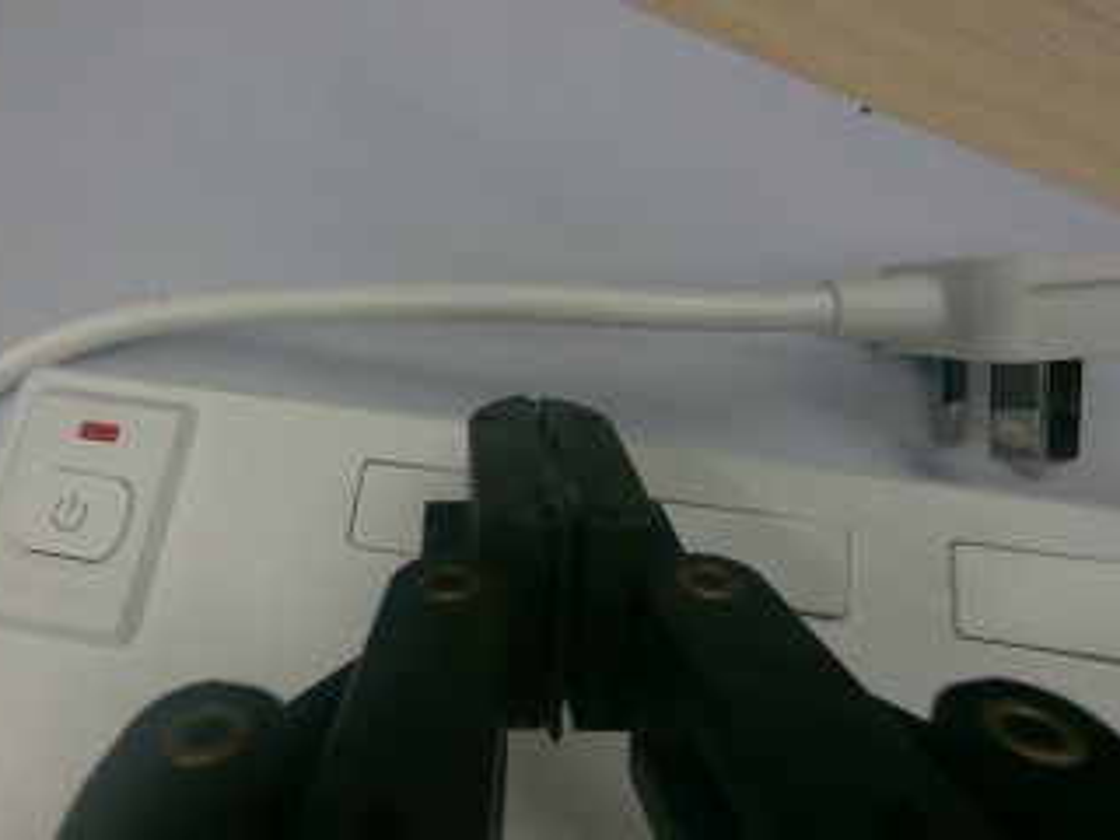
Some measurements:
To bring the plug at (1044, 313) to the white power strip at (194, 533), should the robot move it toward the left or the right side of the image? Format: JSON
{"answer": "left"}
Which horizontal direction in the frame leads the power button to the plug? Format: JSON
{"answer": "right"}
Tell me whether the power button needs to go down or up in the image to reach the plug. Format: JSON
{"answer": "up"}
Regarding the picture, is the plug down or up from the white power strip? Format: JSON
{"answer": "up"}
